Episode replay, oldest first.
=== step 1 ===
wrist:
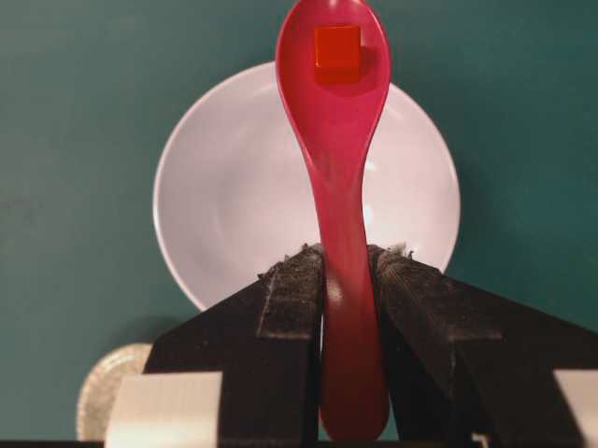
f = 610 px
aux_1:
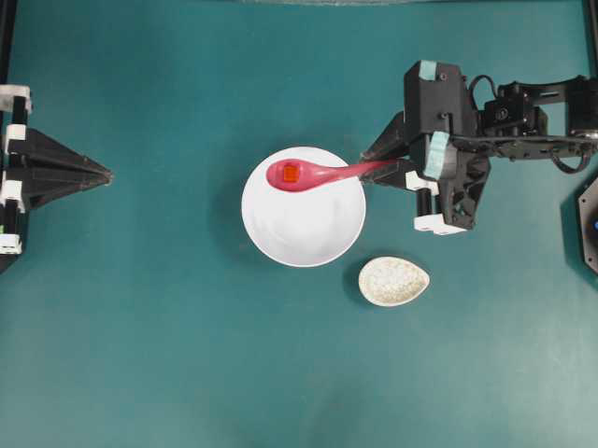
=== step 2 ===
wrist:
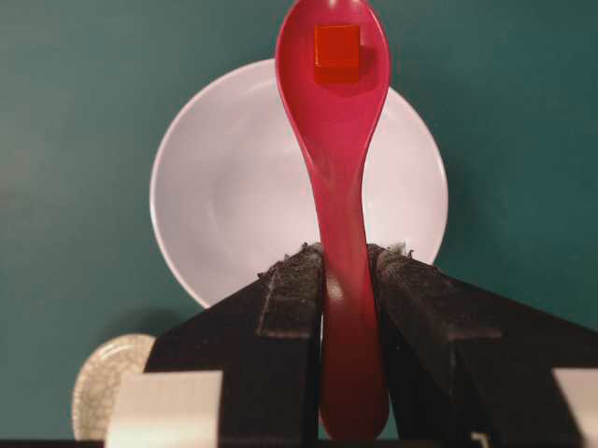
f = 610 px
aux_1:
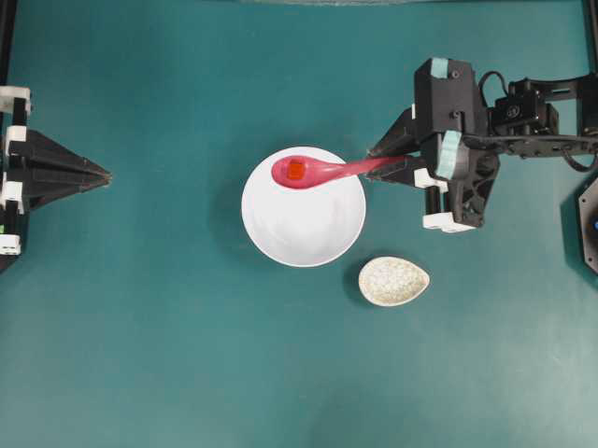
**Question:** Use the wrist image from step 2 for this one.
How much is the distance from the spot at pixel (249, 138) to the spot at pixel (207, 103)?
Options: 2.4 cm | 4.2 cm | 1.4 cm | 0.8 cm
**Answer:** 4.2 cm

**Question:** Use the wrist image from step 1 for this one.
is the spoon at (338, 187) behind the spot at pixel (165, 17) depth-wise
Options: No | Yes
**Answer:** No

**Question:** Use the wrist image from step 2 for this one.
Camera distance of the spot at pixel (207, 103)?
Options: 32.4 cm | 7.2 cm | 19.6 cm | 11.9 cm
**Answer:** 32.4 cm

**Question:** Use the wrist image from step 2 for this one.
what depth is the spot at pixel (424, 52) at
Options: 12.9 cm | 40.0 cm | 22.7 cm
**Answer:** 40.0 cm

